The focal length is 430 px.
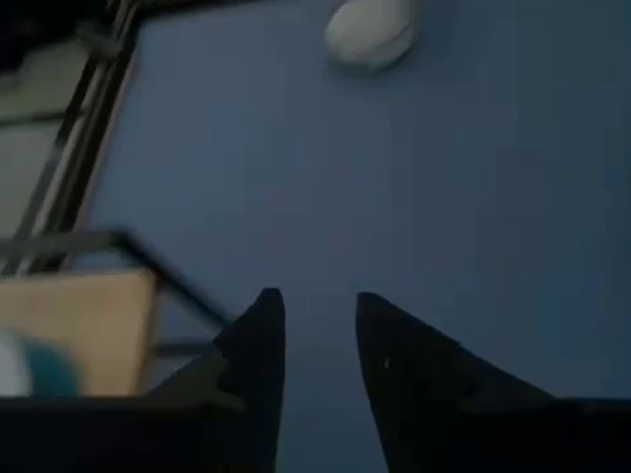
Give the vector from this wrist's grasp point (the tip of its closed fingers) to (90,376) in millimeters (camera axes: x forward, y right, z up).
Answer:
(61, -97, -39)

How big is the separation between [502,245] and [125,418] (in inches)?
12.70

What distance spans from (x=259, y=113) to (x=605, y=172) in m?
0.298

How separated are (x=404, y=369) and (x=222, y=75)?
45.2 centimetres

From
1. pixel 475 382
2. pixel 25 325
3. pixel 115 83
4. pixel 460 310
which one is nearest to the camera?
pixel 475 382

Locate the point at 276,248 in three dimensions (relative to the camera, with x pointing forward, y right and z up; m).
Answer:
(0.352, -0.033, -0.010)

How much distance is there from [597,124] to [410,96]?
15.0cm

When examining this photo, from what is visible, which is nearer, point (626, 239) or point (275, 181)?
point (626, 239)

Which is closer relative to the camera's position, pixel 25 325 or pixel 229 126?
pixel 25 325

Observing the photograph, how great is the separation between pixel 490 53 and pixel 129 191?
36.9 centimetres

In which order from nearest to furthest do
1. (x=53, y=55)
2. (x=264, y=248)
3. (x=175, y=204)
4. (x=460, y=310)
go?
1. (x=460, y=310)
2. (x=264, y=248)
3. (x=175, y=204)
4. (x=53, y=55)

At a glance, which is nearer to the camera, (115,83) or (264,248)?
(264,248)

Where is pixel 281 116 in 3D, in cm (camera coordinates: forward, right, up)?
(41.8, -3.4, 11.8)

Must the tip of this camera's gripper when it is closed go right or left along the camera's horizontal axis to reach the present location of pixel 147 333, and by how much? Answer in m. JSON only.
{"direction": "left", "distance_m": 0.075}

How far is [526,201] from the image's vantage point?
1.086ft

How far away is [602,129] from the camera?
0.347 metres

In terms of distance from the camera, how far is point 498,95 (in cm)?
38.1

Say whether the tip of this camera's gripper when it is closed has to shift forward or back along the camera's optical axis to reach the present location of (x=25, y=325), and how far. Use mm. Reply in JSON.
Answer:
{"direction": "forward", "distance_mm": 78}

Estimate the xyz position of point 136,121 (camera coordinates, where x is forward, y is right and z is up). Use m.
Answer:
(0.456, -0.198, 0.127)

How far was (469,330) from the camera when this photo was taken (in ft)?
0.970

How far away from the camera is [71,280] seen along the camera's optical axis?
195mm

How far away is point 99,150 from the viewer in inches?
17.50

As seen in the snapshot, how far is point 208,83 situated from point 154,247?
20.0 centimetres

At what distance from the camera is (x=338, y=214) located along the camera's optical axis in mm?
355

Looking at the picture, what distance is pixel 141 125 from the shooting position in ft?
1.483

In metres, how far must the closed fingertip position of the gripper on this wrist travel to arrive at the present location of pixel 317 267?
0.227

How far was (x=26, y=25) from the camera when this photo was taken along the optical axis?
2015mm
